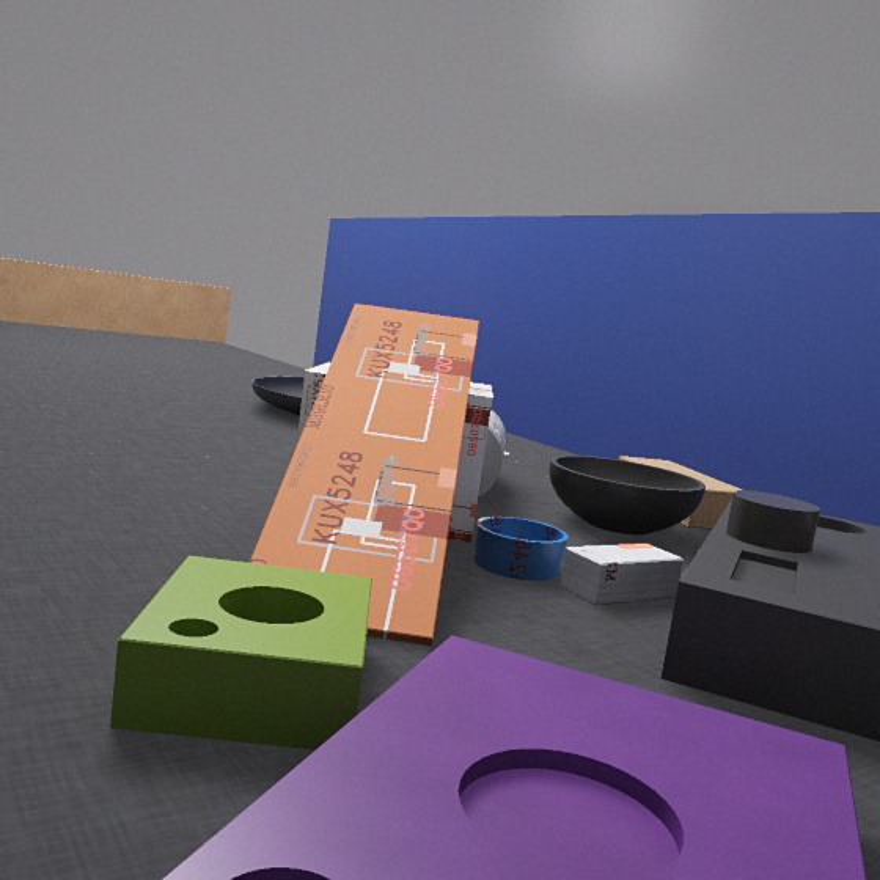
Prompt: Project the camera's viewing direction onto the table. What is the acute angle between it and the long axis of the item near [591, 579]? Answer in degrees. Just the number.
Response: 56

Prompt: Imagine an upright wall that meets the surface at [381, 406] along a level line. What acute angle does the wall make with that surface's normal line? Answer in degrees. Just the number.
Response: 27

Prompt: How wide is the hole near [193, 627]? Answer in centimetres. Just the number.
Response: 1.4

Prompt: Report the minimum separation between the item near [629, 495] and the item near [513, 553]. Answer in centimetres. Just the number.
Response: 7.8

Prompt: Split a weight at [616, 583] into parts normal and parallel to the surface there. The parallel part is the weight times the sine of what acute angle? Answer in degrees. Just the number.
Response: 90

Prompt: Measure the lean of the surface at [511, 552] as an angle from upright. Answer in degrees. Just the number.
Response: 5

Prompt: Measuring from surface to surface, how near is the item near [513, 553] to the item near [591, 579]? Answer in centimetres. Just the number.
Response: 0.9

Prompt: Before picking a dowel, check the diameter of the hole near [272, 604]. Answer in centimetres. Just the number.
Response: 3.4

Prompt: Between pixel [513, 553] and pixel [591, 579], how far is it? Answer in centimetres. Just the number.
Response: 4.1

